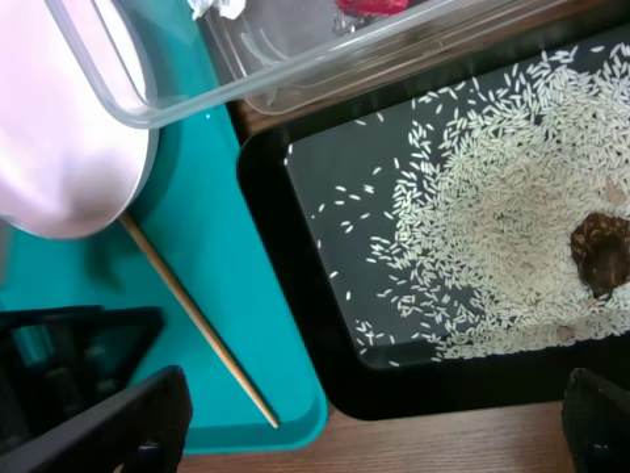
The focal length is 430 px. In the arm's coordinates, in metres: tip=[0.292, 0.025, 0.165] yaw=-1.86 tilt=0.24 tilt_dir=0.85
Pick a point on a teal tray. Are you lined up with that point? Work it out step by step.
Teal tray: pixel (189, 212)
Where the gripper would land: (439, 204)
Offset right in the image ≈ -0.173 m
Offset up in the image ≈ -0.018 m
Image right, in the arm's axes = (cos(yaw), sin(yaw)) = (cos(-1.86), sin(-1.86)) = (-0.285, -0.958)
Image up, in the arm's axes = (-sin(yaw), cos(yaw)) = (0.958, -0.285)
Move = offset right × image right + offset up × image up = -0.173 × (-0.285, -0.958) + (-0.018) × (0.958, -0.285) = (0.032, 0.171) m
Target = tip + move = (0.292, 0.025) + (0.032, 0.171) = (0.324, 0.196) m
Distance to move = √(0.032² + 0.171²) = 0.174 m
Lined up (within 0.02 m)? 0.174 ≥ 0.02, so no
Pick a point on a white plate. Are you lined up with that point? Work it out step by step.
White plate: pixel (53, 162)
Where the gripper would land: (439, 204)
Offset right in the image ≈ -0.279 m
Offset up in the image ≈ 0.014 m
Image right, in the arm's axes = (cos(yaw), sin(yaw)) = (cos(-1.86), sin(-1.86)) = (-0.285, -0.958)
Image up, in the arm's axes = (-sin(yaw), cos(yaw)) = (0.958, -0.285)
Move = offset right × image right + offset up × image up = -0.279 × (-0.285, -0.958) + 0.014 × (0.958, -0.285) = (0.093, 0.263) m
Target = tip + move = (0.292, 0.025) + (0.093, 0.263) = (0.385, 0.288) m
Distance to move = √(0.093² + 0.263²) = 0.279 m
Lined up (within 0.02 m)? 0.279 ≥ 0.02, so no
